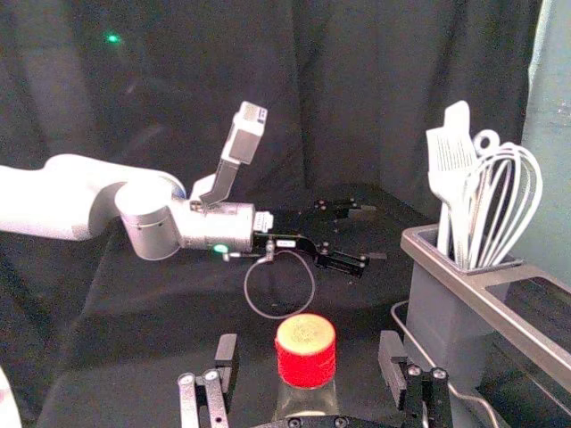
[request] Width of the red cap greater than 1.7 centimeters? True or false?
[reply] true
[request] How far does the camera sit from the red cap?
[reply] roughly 16.0 centimeters
